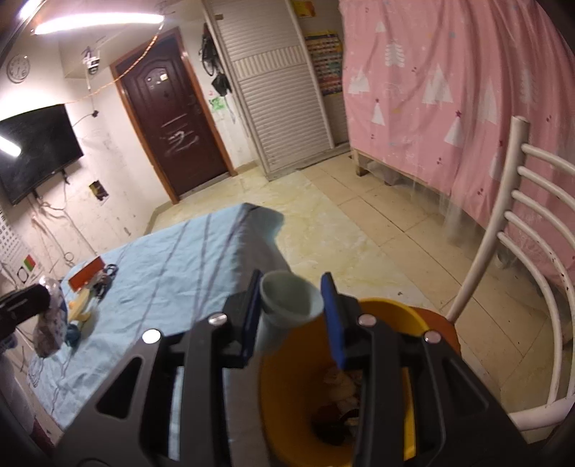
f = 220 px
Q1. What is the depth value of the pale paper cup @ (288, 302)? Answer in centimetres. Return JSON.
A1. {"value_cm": 11.2}

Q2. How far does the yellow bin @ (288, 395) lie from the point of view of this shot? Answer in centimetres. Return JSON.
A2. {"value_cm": 26.2}

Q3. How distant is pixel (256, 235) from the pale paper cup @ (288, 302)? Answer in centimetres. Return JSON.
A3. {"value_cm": 20.6}

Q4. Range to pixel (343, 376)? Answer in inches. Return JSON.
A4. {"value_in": 13.2}

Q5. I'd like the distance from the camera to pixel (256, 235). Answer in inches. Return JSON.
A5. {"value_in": 12.2}

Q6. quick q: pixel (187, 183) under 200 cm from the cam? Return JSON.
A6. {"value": false}

